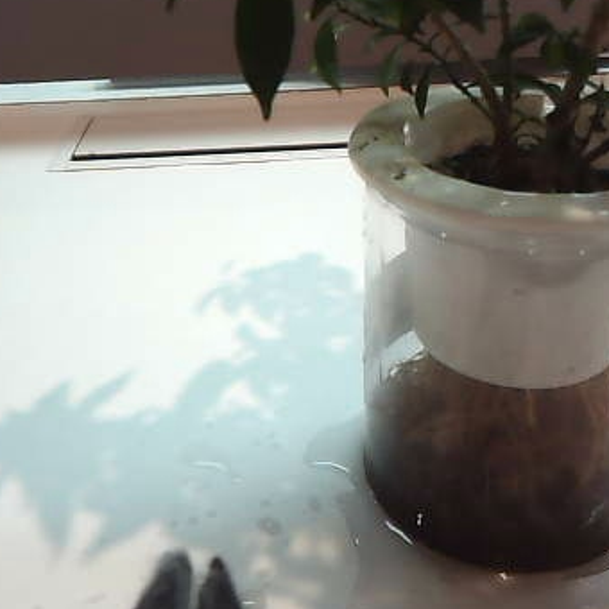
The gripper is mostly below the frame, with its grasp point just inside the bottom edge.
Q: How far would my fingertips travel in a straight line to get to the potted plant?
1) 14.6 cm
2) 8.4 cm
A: 1)
